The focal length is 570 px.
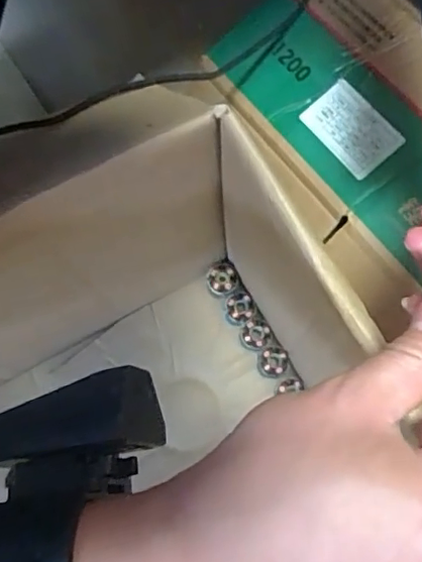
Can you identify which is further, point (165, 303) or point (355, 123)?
point (165, 303)

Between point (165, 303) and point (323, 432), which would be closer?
point (323, 432)

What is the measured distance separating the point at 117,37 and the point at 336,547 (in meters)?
0.632

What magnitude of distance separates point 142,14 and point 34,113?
0.538 feet

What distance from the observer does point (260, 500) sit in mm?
160

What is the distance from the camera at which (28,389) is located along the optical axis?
0.554m

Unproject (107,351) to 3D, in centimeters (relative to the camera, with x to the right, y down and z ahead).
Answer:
(-10.0, 7.1, 55.6)

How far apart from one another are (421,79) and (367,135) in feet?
0.215

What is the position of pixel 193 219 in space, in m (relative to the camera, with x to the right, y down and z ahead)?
(-0.016, -0.056, 0.537)

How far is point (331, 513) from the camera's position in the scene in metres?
0.153

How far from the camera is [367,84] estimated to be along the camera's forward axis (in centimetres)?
49.2

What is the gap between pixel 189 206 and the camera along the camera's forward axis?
21.11 inches

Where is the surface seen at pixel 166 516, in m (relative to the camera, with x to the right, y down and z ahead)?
(-0.013, 0.070, 0.164)

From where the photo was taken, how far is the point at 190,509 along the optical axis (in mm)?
164

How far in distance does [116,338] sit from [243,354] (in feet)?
0.412

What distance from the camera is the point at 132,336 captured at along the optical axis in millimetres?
557

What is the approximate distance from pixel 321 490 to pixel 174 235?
1.281 ft

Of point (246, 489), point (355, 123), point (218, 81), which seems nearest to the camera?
point (246, 489)

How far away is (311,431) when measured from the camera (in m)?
0.171

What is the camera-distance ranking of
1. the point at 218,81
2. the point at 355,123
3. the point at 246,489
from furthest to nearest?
the point at 218,81 → the point at 355,123 → the point at 246,489

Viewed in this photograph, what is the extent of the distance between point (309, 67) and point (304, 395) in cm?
40.4

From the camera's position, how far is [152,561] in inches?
6.19
